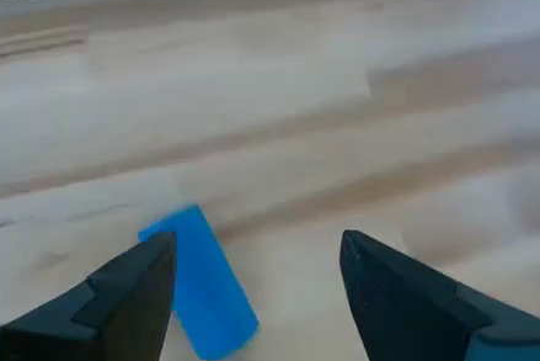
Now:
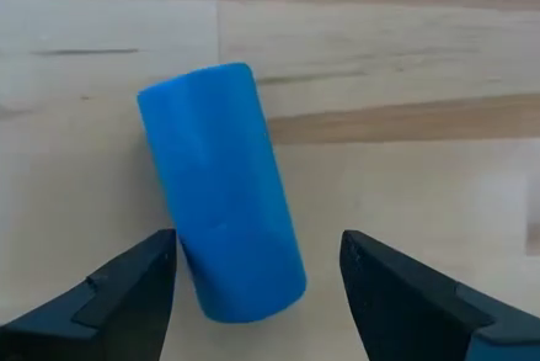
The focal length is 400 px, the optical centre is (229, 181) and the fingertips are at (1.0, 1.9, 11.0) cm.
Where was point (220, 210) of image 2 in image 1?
[193, 291]
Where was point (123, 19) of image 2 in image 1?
[120, 189]
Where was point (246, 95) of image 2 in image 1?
[200, 222]
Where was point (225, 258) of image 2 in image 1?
[201, 319]
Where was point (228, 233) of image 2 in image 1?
[200, 303]
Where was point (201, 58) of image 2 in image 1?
[170, 201]
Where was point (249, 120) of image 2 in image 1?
[204, 235]
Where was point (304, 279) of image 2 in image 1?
[253, 322]
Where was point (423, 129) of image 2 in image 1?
[317, 209]
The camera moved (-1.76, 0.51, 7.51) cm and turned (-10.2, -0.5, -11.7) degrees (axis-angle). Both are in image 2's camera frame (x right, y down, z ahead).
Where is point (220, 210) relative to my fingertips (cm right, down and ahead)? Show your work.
Match in image 1: (193, 291)
Lens distortion: small
With the camera's turn undone = (193, 291) rotated by (10.2, 0.5, 11.7) degrees = (184, 209)
Parallax in x = 184 − 220 = -36 px
Pixels from centre = 184 − 229 = -45 px
Depth = (focal length × move right − pixels from centre × move ahead) / parallax = (400 × (-1.76) − (-45) × 7.51) / (-36) = (-704 − (-337.95)) / (-36) = -366.05 / (-36) = 10.2 cm
Right of the camera = (x − centre x) × depth / focal length = (220 − 229) × 10.2 / 400 = -0.2 cm
Down from the camera = (y − centre y) × depth / focal length = (210 − 181) × 10.2 / 400 = 0.7 cm
From the fingertips = (right, down, depth) − fingertips = (-0.2, 0.7, 10.2) − (1.0, 1.9, 11.0) = (-1.2, -1.2, -0.8) cm
Between the fingers? maybe
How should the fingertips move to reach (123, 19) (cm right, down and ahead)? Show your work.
Match in image 1: (120, 189)
Lens distortion: small
With the camera's turn undone = (120, 189) rotated by (10.2, 0.5, 11.7) degrees = (130, 95)
Parallax in y = 95 − 19 = 76 px
Pixels from centre = 95 − 181 = -86 px
Depth = (focal length × move down − pixels from centre × move ahead) / parallax = (400 × 0.51 − (-86) × 7.51) / 76 = (204 − (-645.86)) / 76 = 849.86 / 76 = 11.2 cm
Right of the camera = (x − centre x) × depth / focal length = (123 − 229) × 11.2 / 400 = -3.0 cm
Down from the camera = (y − centre y) × depth / focal length = (19 − 181) × 11.2 / 400 = -4.5 cm
From the fingertips = (right, down, depth) − fingertips = (-3.0, -4.5, 11.2) − (1.0, 1.9, 11.0) = (-4.0, -6.4, 0.2) cm
Between the fingers? no
